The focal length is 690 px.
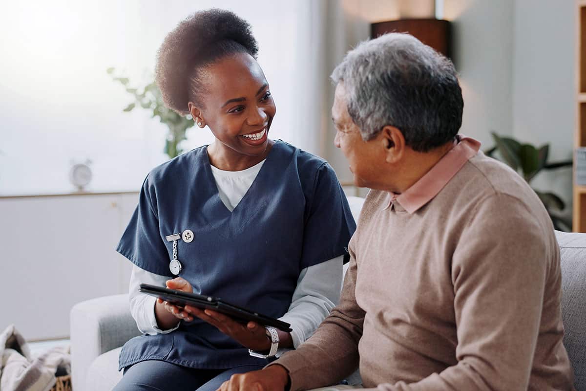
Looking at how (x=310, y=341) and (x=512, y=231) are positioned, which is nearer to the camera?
(x=512, y=231)

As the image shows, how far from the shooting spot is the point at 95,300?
224 cm

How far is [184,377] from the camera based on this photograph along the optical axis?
5.30 feet

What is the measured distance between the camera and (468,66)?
436 cm

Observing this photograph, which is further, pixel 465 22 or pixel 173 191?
pixel 465 22

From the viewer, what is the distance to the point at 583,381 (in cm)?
135

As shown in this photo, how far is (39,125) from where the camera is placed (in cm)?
380

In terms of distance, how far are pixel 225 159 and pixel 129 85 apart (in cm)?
236

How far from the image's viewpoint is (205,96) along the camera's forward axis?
1.70 meters

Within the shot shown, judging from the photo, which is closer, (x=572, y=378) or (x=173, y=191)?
(x=572, y=378)

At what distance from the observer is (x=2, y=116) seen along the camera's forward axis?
3.72 metres

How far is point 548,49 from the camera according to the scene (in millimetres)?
3938

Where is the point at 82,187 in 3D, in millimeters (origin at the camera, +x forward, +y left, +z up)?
(3723, 1142, 41)

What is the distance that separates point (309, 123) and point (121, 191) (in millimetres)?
1180

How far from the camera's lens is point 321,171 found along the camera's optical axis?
1714mm

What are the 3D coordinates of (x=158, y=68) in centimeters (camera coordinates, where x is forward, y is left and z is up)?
(179, 35, 33)

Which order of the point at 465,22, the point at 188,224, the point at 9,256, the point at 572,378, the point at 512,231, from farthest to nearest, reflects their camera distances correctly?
the point at 465,22, the point at 9,256, the point at 188,224, the point at 572,378, the point at 512,231

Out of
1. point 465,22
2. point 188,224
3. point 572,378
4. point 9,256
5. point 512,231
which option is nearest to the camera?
point 512,231

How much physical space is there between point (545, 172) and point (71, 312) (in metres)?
2.83

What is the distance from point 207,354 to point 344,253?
1.32 ft

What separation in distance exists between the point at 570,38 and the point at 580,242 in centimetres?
265

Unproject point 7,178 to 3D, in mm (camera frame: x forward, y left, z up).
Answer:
(3754, 1563, 95)

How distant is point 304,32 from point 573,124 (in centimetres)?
162
